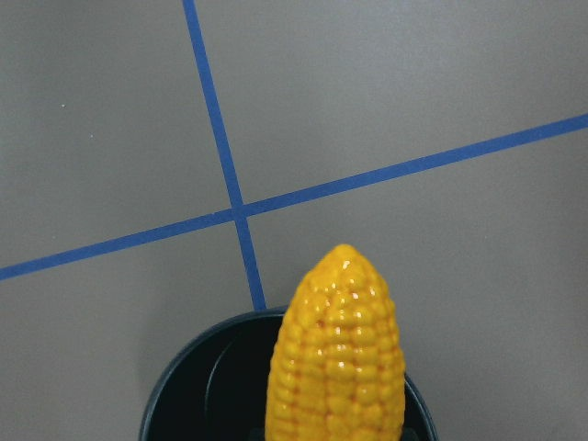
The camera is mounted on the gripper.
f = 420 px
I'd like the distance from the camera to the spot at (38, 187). about 37.1 centimeters
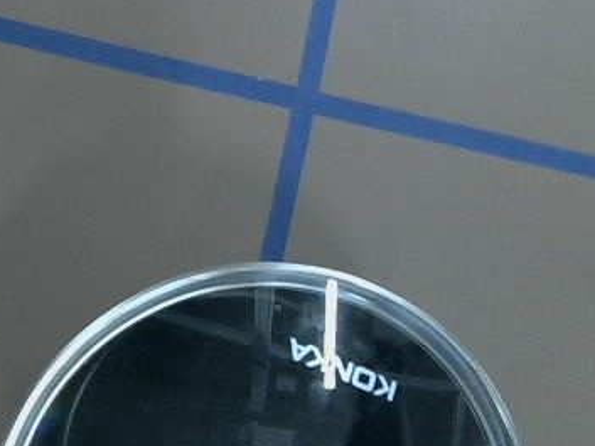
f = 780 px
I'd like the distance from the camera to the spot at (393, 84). about 35.2 centimeters
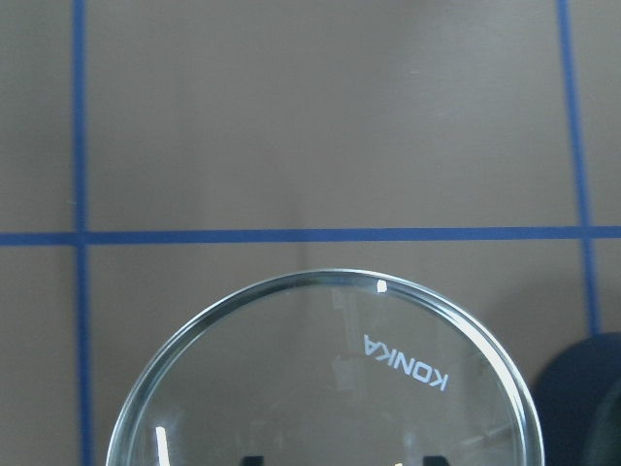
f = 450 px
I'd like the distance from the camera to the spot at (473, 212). about 36.5 centimeters
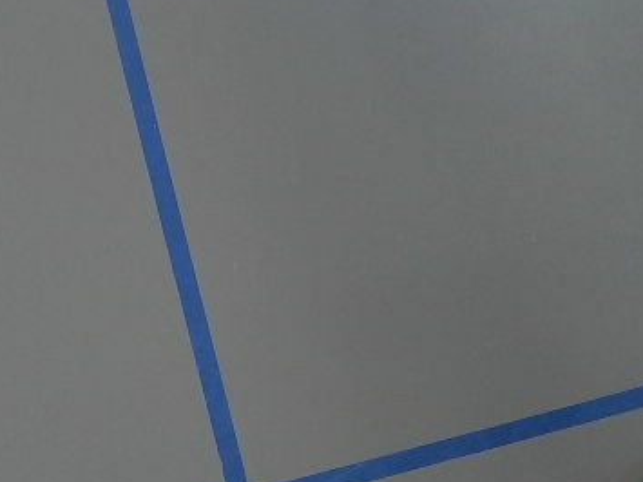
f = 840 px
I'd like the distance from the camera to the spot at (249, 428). about 39.7 centimeters
